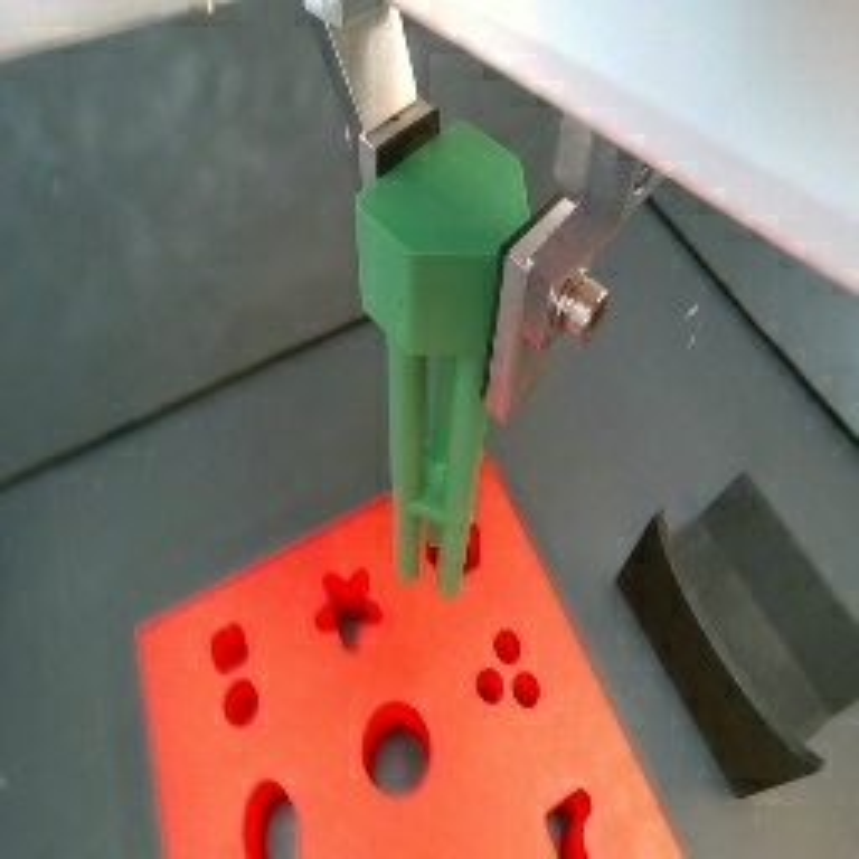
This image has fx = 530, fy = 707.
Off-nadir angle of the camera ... 35°
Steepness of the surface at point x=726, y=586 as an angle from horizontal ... 0°
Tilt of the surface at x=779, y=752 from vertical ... 2°
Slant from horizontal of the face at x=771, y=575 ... 53°
